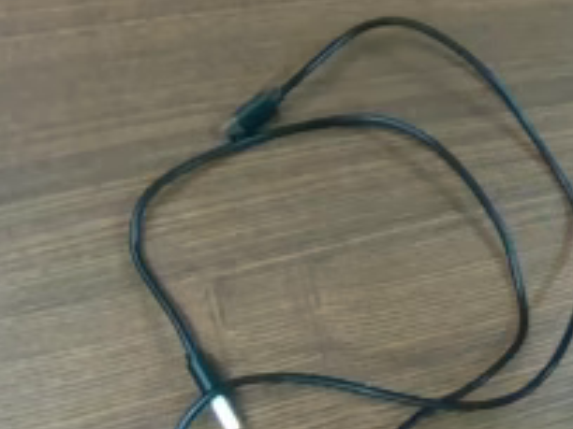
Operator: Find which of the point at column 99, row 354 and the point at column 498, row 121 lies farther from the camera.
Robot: point at column 498, row 121
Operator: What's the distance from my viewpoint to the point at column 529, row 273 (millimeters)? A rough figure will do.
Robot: 371
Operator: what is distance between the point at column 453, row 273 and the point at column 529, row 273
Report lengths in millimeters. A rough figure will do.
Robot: 34
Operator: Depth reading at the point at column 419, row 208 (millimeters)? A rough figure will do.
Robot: 375
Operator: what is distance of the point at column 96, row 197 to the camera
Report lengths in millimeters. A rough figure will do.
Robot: 356
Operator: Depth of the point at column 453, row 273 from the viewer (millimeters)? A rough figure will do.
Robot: 366
